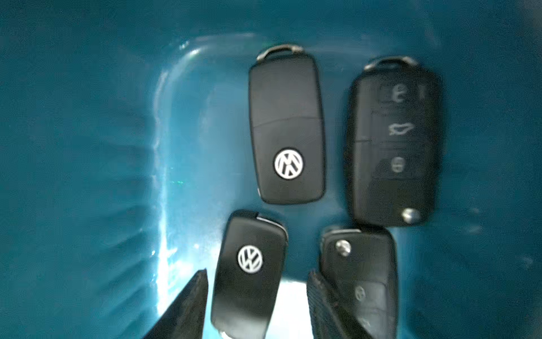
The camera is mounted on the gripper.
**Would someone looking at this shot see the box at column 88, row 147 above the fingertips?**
Yes

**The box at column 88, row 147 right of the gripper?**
No

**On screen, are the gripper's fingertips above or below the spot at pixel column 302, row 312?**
Above

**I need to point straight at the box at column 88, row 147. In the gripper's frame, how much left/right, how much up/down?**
Left: 7.1 centimeters; up: 6.2 centimeters

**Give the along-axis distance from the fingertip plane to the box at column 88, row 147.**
0.9 centimeters

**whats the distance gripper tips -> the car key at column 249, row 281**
0.9 centimeters

